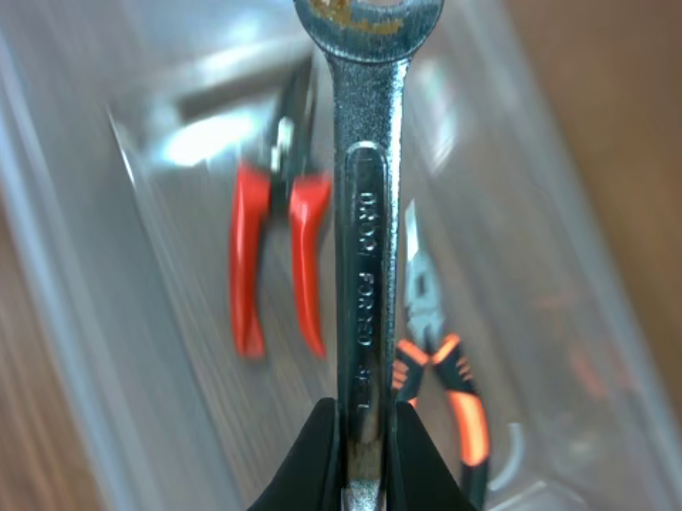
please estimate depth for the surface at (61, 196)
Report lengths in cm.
roughly 25.6 centimetres

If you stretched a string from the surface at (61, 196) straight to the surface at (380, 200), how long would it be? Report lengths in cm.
roughly 24.4 centimetres

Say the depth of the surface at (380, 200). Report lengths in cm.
roughly 7.1 centimetres

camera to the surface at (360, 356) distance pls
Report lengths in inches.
roughly 3.0 inches

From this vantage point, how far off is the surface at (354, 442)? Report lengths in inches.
roughly 3.2 inches

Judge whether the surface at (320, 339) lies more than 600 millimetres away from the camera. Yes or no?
no

